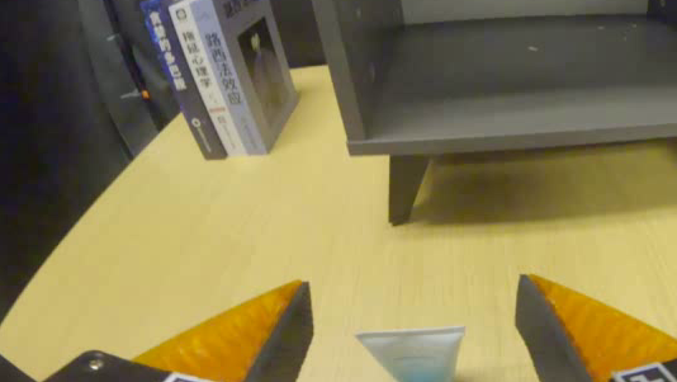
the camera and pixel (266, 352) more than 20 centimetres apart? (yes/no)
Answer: no
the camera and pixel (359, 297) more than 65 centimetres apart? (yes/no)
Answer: no
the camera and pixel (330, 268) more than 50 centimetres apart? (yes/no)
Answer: no
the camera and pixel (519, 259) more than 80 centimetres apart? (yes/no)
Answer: no
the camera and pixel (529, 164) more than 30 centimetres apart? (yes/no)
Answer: yes
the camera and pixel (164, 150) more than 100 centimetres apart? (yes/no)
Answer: no
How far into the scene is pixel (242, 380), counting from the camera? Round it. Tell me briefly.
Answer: The depth of pixel (242, 380) is 10 centimetres.
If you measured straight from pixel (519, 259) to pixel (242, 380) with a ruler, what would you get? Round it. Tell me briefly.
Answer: The Euclidean distance from pixel (519, 259) to pixel (242, 380) measures 30 centimetres.
